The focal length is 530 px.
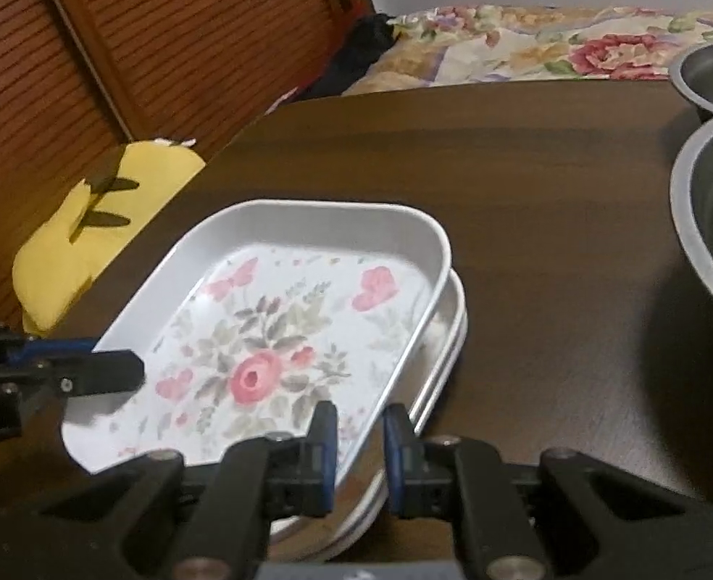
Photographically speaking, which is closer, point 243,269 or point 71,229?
point 243,269

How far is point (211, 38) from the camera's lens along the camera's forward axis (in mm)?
993

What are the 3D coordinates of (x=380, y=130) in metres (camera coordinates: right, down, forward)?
(0.019, -0.126, 0.413)

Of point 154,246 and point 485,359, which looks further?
point 154,246

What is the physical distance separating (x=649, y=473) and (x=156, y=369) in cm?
20.3

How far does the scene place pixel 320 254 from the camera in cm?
22.3

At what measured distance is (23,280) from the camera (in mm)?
672

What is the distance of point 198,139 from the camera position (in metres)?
1.011

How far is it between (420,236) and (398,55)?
1.147m

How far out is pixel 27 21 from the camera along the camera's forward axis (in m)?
0.695

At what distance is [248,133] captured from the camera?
20.48 inches

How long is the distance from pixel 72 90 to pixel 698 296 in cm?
94.7

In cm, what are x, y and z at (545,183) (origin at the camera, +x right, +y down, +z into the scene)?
(10.9, -6.2, 29.3)

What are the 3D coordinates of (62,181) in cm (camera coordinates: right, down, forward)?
(-50.6, -18.6, 81.5)

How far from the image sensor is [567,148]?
0.309 m

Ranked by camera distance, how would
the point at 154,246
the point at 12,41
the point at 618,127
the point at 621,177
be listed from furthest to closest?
the point at 12,41
the point at 154,246
the point at 618,127
the point at 621,177

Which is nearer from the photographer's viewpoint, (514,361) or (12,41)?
(514,361)

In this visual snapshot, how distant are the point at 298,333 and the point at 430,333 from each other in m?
0.055

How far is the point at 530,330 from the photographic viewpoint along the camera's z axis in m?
0.222

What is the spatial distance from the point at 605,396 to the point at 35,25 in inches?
37.72

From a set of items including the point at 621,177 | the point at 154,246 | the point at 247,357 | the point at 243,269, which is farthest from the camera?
the point at 154,246

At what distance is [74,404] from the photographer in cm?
21.0

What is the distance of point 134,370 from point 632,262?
0.231 metres
